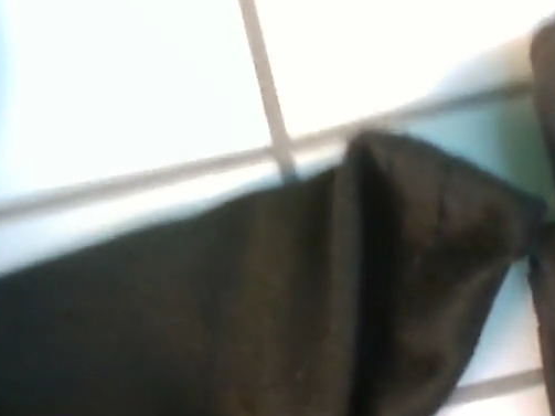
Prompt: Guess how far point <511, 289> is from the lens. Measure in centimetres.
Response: 13.5 centimeters.

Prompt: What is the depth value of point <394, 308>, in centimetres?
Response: 12.3 centimeters.

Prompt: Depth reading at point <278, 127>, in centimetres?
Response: 13.8 centimeters.

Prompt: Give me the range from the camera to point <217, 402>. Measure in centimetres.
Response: 13.0 centimeters.

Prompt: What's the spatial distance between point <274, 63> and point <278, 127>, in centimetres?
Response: 0.9 centimeters.

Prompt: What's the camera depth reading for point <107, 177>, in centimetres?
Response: 13.8 centimeters.

